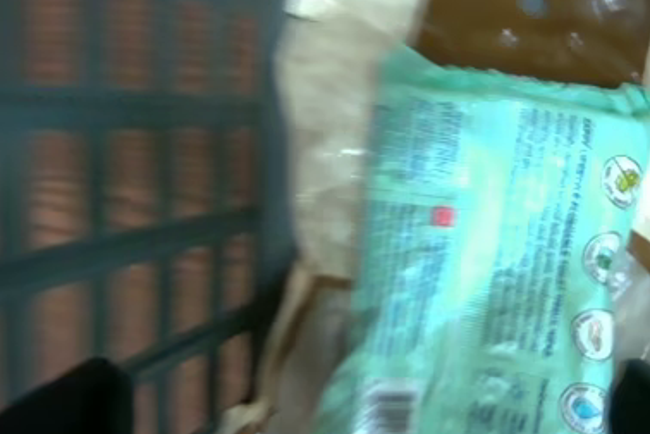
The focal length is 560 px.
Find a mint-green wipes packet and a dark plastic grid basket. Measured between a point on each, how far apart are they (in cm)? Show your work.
Mint-green wipes packet: at (463, 409), depth ~ 14.4 cm
Dark plastic grid basket: at (43, 223), depth ~ 12.7 cm
Offset in the image plane ~ 11.1 cm
Depth offset = 14.4 - 12.7 = 1.7 cm
Distance = sqrt(offset in the image plane**2 + depth offset**2) = sqrt(11.1**2 + 1.7**2) = 11.2 cm
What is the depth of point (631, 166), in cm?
13.7
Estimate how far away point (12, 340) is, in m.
0.12
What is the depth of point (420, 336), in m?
0.15
